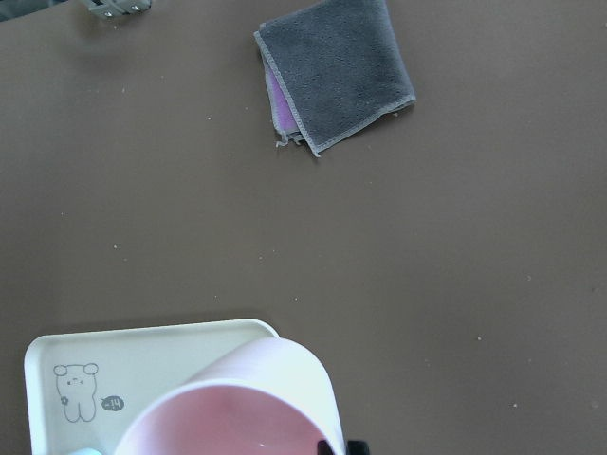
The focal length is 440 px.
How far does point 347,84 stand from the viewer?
402 mm

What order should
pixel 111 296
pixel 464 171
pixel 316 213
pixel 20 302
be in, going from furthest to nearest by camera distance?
pixel 20 302, pixel 111 296, pixel 316 213, pixel 464 171

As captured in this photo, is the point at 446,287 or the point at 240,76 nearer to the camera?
the point at 446,287

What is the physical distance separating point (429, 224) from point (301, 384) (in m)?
0.24

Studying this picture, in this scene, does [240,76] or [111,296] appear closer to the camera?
[240,76]

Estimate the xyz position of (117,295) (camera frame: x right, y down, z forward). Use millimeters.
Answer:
(-202, 75, 472)

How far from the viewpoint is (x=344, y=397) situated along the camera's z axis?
0.40m

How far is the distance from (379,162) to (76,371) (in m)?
0.40

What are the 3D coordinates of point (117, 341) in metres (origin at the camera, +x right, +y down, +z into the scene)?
(-0.200, 0.124, 0.468)

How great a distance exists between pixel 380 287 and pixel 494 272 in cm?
9.7

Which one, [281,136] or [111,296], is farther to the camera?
[111,296]

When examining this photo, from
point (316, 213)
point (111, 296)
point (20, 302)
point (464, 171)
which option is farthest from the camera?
point (20, 302)

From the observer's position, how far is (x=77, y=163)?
0.49 meters

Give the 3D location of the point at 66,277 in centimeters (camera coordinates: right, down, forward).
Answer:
(-26.6, 5.7, 49.0)

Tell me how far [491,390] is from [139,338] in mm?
344

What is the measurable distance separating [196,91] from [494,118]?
11.36 inches

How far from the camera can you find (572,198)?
359 millimetres

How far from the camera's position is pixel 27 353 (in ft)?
1.59

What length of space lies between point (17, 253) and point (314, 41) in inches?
16.25

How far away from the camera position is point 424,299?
1.272 feet

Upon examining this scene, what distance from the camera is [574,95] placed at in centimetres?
36.0

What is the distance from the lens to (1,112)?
522 mm

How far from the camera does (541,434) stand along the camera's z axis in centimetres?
36.0
